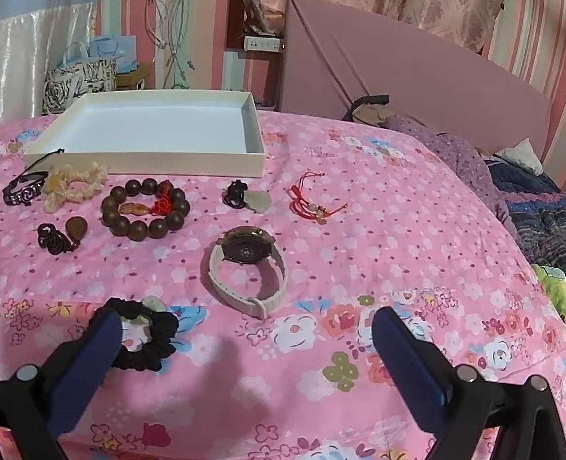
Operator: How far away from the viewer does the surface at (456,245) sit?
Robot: 0.337 m
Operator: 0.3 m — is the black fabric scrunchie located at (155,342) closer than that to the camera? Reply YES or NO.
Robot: YES
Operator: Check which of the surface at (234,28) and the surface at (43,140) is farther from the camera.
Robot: the surface at (234,28)
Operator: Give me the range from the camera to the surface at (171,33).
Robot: 0.979 m
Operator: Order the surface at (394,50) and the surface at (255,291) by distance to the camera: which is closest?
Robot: the surface at (255,291)
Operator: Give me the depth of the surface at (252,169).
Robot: 0.365 m
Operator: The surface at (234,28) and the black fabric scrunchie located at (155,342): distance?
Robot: 1.227 m
